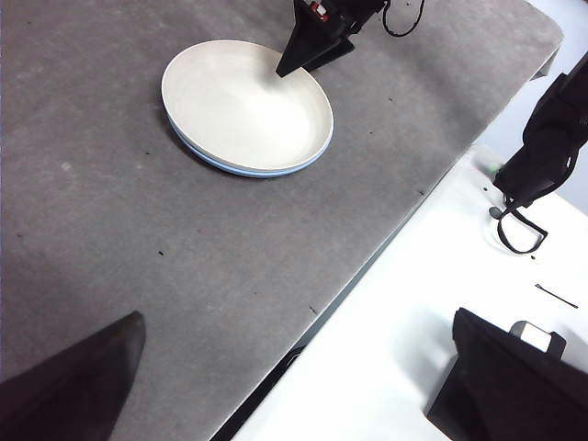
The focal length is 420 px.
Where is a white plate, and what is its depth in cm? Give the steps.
Position in the image: (254, 119)
Edges: (174, 58), (319, 156)
Span in the image = sqrt((319 - 174)^2 + (156 - 58)^2) = 175 px
Actual span: about 20.2 cm
Distance = focal length * actual span / span in the image = 420 * 20.2 / 175 = 48.5 cm
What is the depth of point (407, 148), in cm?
55.9
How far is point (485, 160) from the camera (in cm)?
57.5
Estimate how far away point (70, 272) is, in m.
0.373
